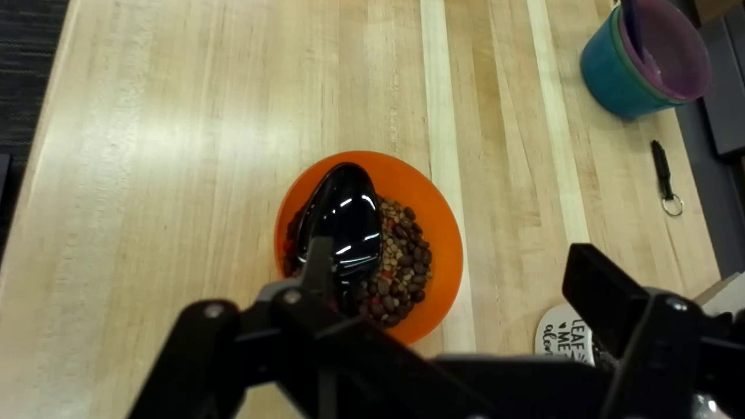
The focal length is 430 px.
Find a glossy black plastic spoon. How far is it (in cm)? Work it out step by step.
Pixel: (340, 217)
Endpoints: (301, 215), (381, 253)
Size in pixels = √((381 - 301)² + (253 - 215)²) = 89 px
True size ≈ 5.2 cm
Distance = focal length · true size / size in pixels = 430 · 5.2 / 89 = 25.1 cm
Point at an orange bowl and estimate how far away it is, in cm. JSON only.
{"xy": [402, 184], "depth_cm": 28.6}
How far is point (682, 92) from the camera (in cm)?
43.6
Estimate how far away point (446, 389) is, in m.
0.074
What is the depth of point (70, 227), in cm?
23.9
